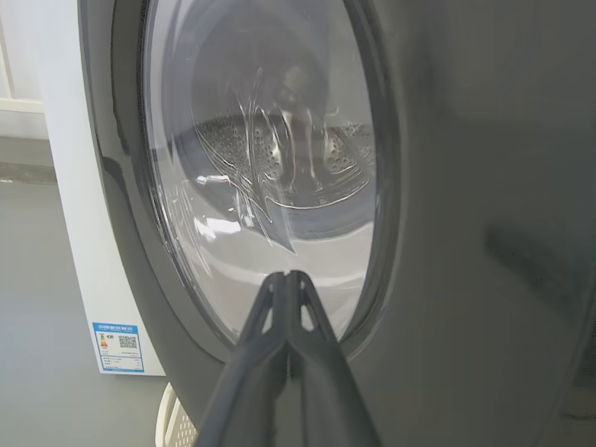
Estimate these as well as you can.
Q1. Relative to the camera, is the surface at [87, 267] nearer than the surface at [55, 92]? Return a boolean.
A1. False

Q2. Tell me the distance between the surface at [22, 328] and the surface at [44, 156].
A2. 0.751m.

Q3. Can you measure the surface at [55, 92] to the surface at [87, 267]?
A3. 0.223m.

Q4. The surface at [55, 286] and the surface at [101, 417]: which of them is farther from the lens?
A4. The surface at [55, 286].

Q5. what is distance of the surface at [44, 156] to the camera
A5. 1.214m.

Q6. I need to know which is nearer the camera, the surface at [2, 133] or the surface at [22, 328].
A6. The surface at [22, 328].

